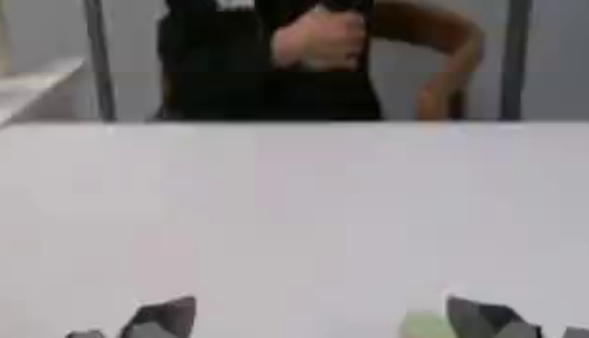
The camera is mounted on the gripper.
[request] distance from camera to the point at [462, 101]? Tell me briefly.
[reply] 117.1 cm or so.
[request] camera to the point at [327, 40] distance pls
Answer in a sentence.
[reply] I'd say 98.4 cm.
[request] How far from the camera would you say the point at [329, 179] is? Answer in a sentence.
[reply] That's 53.4 cm.
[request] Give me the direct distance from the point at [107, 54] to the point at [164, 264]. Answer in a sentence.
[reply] I'd say 166.3 cm.
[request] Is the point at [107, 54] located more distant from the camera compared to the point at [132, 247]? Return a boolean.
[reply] True
